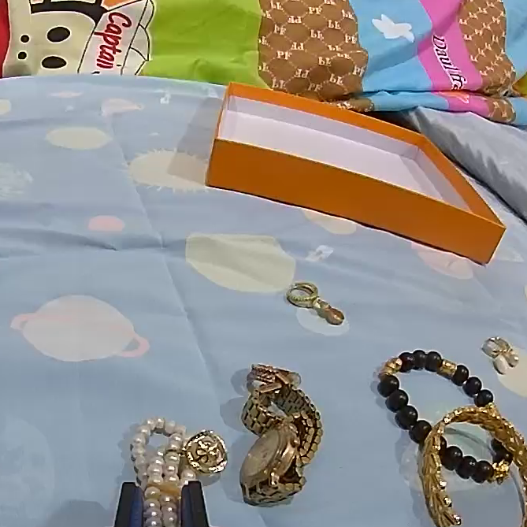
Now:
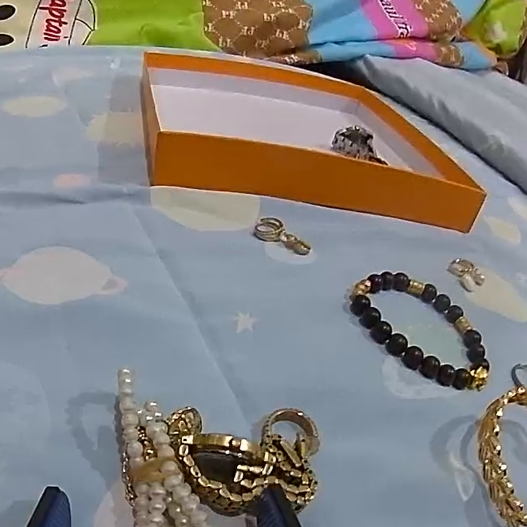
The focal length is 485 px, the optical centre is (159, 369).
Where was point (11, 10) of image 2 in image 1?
[65, 33]
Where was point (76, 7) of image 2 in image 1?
[131, 35]
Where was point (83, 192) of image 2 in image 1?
[116, 237]
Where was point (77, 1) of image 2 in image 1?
[132, 30]
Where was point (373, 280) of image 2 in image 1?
[405, 359]
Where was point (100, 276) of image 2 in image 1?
[123, 334]
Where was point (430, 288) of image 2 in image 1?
[462, 370]
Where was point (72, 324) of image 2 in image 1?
[89, 384]
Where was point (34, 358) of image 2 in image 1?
[45, 417]
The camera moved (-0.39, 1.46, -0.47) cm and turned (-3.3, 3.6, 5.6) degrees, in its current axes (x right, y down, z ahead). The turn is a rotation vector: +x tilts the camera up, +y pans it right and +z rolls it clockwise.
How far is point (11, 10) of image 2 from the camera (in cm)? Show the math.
Same point in image 1: (65, 33)
Lens distortion: too large to triangulate
Depth by eye ~ 41.2 cm
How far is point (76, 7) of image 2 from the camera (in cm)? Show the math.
Same point in image 1: (131, 35)
Lens distortion: too large to triangulate
Depth by eye ~ 44.0 cm
